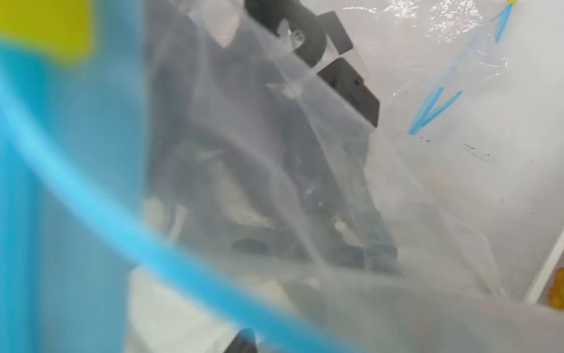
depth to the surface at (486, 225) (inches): 12
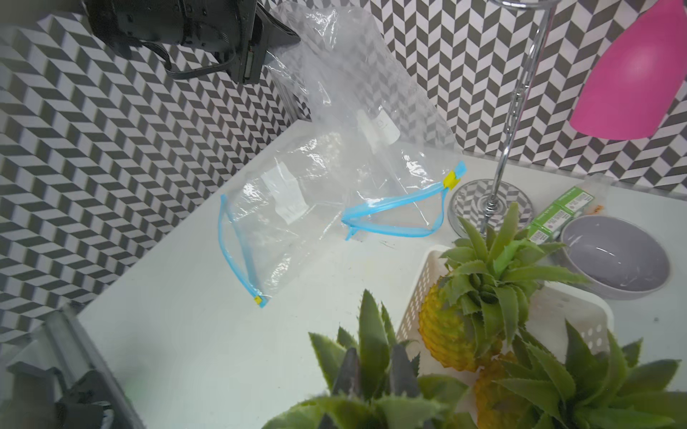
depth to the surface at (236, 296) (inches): 17
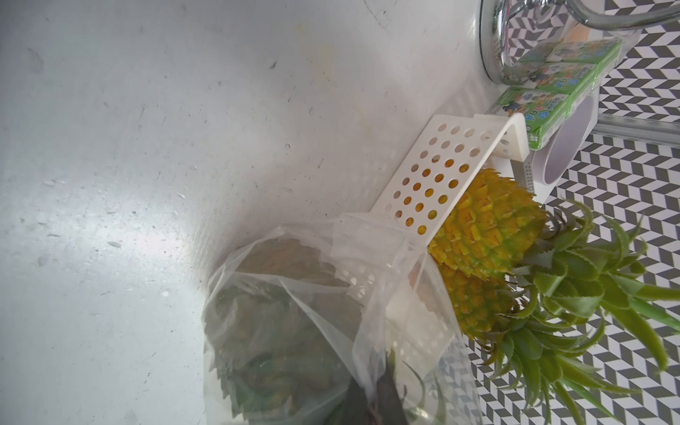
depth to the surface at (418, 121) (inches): 10
